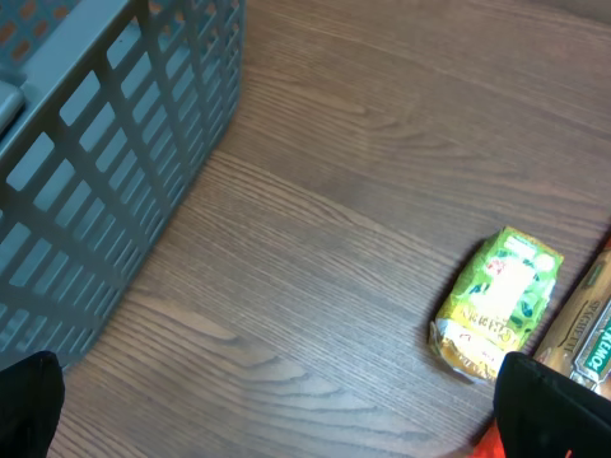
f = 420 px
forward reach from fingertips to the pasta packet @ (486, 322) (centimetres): 21
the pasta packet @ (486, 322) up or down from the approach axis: down
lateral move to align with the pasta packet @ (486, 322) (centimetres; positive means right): 18
